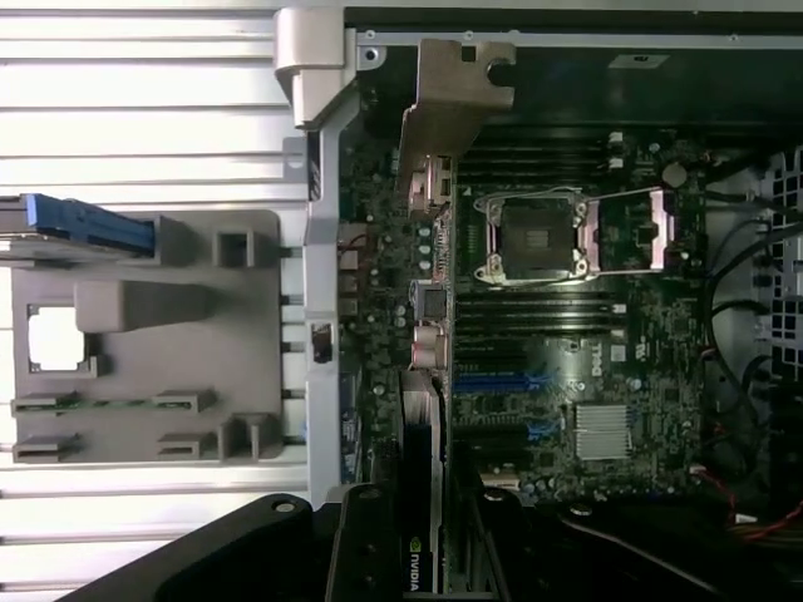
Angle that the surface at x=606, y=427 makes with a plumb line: 88°
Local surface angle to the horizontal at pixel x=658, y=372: 1°
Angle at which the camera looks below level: 89°
